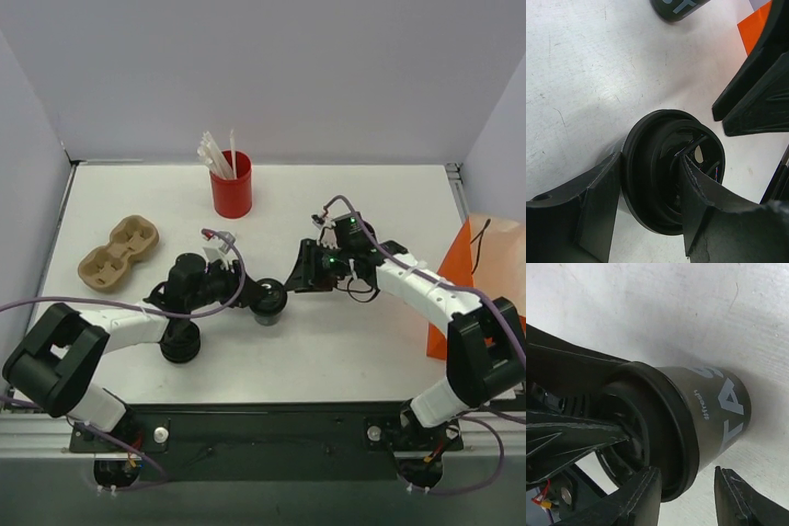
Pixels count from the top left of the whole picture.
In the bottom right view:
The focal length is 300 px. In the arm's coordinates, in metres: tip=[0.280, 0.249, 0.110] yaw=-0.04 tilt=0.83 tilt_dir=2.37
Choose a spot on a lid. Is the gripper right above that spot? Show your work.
Lid: pixel (666, 430)
Going straight down, the gripper lands at: (774, 408)
Gap right in the picture ≈ -0.016 m
Gap up in the picture ≈ 0.009 m (measured parallel to the ground, though from here the point appears below the landing spot)
Picture right, in the arm's axes = (cos(yaw), sin(yaw)) = (cos(-0.04), sin(-0.04)) = (0.999, -0.040)
Picture up, in the arm's axes = (-sin(yaw), cos(yaw)) = (0.040, 0.999)
Move = gap right × picture right + gap up × picture up = -0.016 × (0.999, -0.040) + 0.009 × (0.040, 0.999) = (-0.016, 0.010) m
Goal = tip + move = (0.280, 0.249) + (-0.016, 0.010) = (0.264, 0.259) m
Length of the move = √((-0.016)² + 0.010²) = 0.019 m
Lined up (within 0.02 m)? 0.019 < 0.02, so yes
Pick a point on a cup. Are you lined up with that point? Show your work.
Cup: pixel (717, 412)
Going straight down, the gripper lands at: (774, 408)
Gap right in the picture ≈ -0.012 m
Gap up in the picture ≈ 0.010 m
Picture right, in the arm's axes = (cos(yaw), sin(yaw)) = (cos(-0.04), sin(-0.04)) = (0.999, -0.040)
Picture up, in the arm's axes = (-sin(yaw), cos(yaw)) = (0.040, 0.999)
Move = gap right × picture right + gap up × picture up = -0.012 × (0.999, -0.040) + 0.010 × (0.040, 0.999) = (-0.012, 0.010) m
Goal = tip + move = (0.280, 0.249) + (-0.012, 0.010) = (0.268, 0.259) m
Length of the move = √((-0.012)² + 0.010²) = 0.016 m
Lined up (within 0.02 m)? 0.016 < 0.02, so yes
